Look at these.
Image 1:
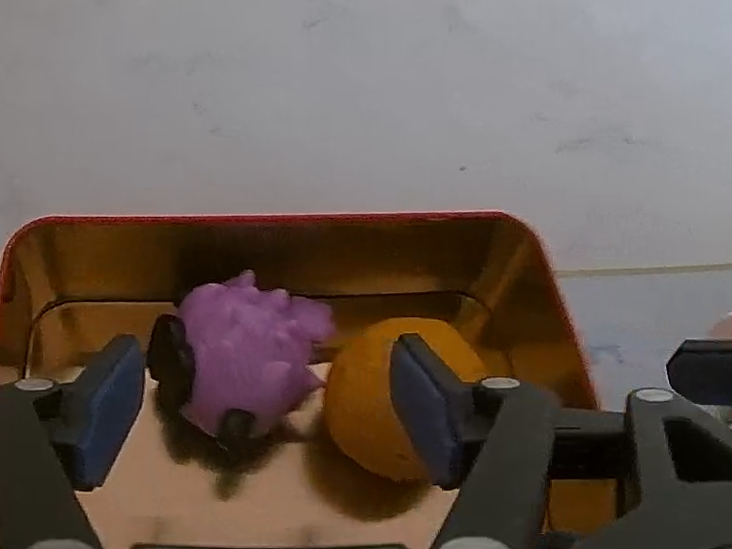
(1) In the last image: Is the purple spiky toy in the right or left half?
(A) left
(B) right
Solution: A
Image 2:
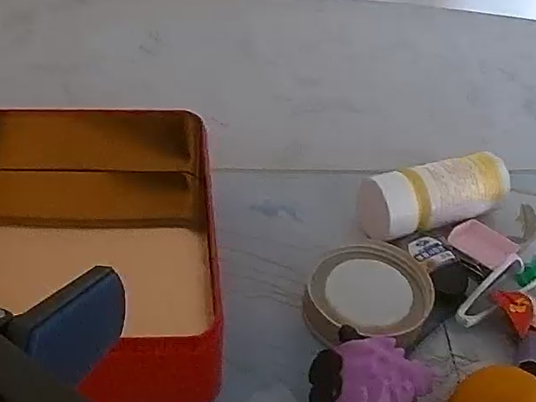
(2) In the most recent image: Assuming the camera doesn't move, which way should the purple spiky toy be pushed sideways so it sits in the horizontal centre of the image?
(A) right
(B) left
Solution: B
